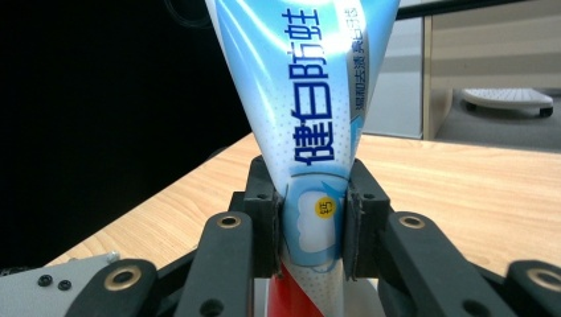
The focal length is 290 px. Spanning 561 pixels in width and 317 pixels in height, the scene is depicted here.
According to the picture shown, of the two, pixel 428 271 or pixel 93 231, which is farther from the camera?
pixel 93 231

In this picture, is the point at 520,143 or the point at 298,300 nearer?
the point at 298,300

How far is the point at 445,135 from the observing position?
1.460 m

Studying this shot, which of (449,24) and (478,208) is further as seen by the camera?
(449,24)

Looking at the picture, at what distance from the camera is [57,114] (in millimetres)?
1004

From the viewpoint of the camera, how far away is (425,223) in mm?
70

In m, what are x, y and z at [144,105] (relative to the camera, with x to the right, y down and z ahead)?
(-0.591, -0.233, 1.253)

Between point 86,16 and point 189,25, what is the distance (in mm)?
423

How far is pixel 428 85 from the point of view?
4.162 ft

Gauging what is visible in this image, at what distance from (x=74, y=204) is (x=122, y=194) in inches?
7.14

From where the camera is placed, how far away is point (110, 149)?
3.842 ft

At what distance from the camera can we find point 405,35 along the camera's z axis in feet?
3.957

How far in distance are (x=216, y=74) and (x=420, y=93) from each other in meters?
1.005

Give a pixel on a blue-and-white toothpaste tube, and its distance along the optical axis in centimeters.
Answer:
(311,99), 7.8 centimeters

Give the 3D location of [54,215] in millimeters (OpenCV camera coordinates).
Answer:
(-834, 215, 1058)

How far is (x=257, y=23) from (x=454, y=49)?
4.407ft

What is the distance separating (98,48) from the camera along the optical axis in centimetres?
106.8

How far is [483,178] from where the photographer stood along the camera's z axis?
11.73 inches
